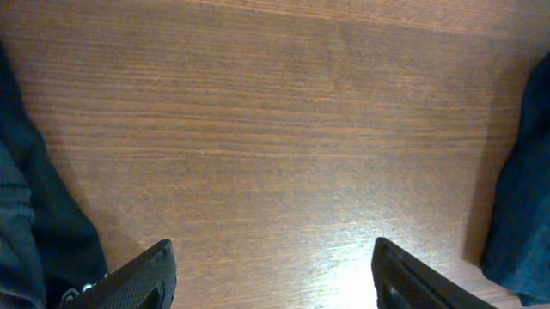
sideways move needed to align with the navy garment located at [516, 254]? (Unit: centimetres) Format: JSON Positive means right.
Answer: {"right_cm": 20.7}
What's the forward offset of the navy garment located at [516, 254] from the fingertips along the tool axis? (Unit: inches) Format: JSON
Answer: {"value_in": 4.1}
